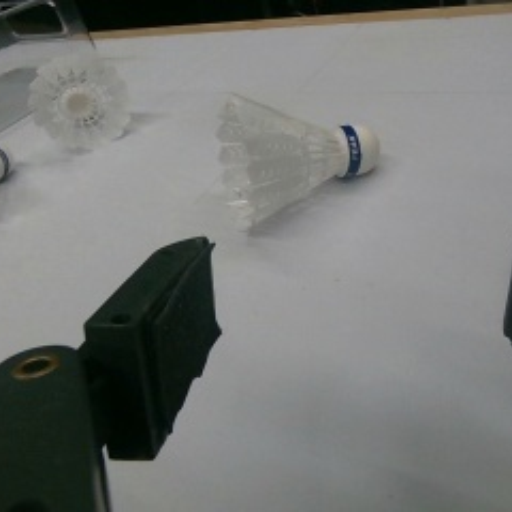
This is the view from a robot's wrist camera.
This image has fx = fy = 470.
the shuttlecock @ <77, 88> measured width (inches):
2.4
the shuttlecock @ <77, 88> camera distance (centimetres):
31.6
